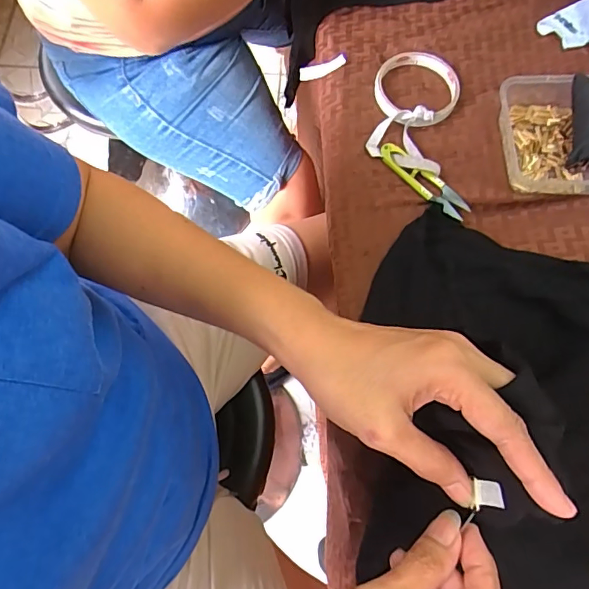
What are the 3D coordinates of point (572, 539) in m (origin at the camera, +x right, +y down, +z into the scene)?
(0.214, 0.189, 0.353)

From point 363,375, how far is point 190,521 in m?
0.282

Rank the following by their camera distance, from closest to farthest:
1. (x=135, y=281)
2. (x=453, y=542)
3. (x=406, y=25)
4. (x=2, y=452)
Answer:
(x=2, y=452), (x=453, y=542), (x=135, y=281), (x=406, y=25)

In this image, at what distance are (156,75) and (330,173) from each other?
31.9 centimetres

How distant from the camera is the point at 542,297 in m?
0.396

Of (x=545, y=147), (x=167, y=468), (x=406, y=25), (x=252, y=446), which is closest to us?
(x=167, y=468)

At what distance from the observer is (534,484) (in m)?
0.213

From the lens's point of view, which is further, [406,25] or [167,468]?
[406,25]

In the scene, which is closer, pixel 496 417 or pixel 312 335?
pixel 496 417

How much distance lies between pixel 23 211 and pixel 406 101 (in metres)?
0.375

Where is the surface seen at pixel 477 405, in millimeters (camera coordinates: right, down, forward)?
(87, 52, 217)

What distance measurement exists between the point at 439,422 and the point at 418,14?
46.2cm

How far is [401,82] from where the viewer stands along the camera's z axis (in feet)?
1.590

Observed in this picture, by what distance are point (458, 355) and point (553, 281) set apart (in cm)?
23.8

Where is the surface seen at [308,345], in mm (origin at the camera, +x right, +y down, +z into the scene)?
(7, 28, 248)

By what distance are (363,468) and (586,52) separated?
0.494 meters

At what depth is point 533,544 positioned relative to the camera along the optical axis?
361 mm

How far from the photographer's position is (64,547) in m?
0.245

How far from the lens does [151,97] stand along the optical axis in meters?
0.623

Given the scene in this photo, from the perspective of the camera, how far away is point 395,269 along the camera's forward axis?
0.409 meters

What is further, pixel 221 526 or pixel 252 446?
pixel 252 446

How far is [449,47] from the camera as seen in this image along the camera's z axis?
497 millimetres

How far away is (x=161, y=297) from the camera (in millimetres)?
330
